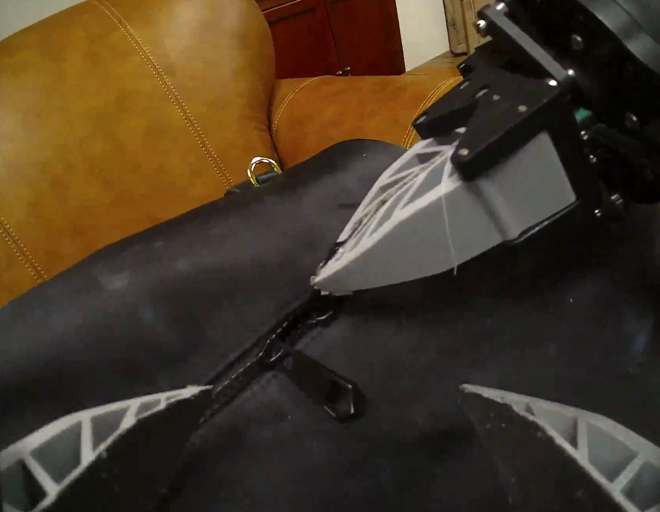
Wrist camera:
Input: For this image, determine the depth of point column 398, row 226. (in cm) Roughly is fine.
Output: About 11 centimetres.
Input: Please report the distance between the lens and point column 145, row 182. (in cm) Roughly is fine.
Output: It's about 51 centimetres away.
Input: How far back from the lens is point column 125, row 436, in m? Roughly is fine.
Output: Roughly 0.07 metres from the viewpoint.
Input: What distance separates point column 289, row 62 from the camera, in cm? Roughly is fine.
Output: It's 140 centimetres away.
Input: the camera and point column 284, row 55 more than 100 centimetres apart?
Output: yep
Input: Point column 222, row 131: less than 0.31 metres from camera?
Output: nope
